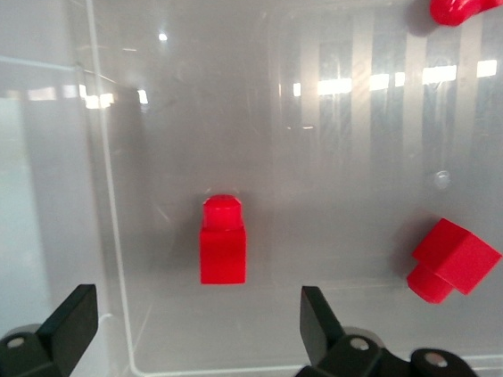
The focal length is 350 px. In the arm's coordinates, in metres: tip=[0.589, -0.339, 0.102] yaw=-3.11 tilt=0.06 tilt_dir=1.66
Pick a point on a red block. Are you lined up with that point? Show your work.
Red block: at (456, 260)
Spot straight below the gripper: (204, 257)
Gap right in the picture: about 0.172 m
Gap up in the picture: about -0.008 m
Picture right, in the arm's axes = (cos(yaw), sin(yaw)) = (cos(-3.11), sin(-3.11)) = (-1.000, -0.032)
Picture up, in the arm's axes = (-sin(yaw), cos(yaw)) = (0.032, -1.000)
Move = gap right * picture right + gap up * picture up = 0.172 * (-1.000, -0.032) + (-0.008) * (0.032, -1.000) = (-0.172, 0.002) m
Goal = tip + move = (0.589, -0.339) + (-0.172, 0.002) = (0.417, -0.337) m
Length of the move = sqrt((-0.172)^2 + 0.002^2) = 0.172 m
Lined up (within 0.02 m)? 0.172 >= 0.02, so no
